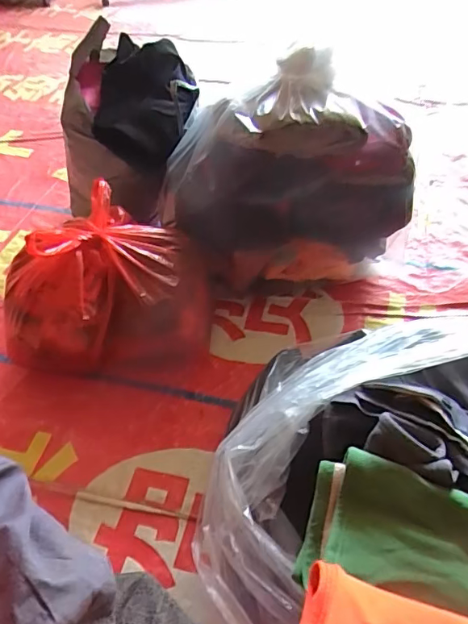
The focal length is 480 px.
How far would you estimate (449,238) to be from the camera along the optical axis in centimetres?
130.2

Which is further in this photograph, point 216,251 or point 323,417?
point 216,251

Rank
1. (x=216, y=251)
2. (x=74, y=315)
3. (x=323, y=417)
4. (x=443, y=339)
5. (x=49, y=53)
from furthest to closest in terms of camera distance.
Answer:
(x=49, y=53) > (x=216, y=251) > (x=74, y=315) > (x=443, y=339) > (x=323, y=417)

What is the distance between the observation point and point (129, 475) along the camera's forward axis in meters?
0.840

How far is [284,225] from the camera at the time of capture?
1.046 m

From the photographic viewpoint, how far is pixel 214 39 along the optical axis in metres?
2.527

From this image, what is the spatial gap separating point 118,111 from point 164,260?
406 millimetres

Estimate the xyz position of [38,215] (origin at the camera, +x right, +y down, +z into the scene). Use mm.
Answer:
(-542, -267, 1326)

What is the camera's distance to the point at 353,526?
0.499 metres

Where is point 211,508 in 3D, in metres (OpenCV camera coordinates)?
(-0.030, 0.259, 0.631)

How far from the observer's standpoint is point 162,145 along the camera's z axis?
1024mm

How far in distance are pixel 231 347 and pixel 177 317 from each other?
0.215m

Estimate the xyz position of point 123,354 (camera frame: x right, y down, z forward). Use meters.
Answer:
(-0.203, 0.077, 0.874)

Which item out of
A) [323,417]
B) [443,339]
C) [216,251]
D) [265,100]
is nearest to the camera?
[323,417]

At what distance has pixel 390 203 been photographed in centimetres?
100.4

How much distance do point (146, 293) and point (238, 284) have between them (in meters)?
0.290

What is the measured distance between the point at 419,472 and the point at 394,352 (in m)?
0.174

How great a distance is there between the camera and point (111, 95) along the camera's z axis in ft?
3.370

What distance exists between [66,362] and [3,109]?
1.468 meters

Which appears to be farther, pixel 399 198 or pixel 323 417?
pixel 399 198

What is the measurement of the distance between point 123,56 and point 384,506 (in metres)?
1.099

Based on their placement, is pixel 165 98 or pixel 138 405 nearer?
pixel 138 405

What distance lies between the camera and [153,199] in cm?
112.7
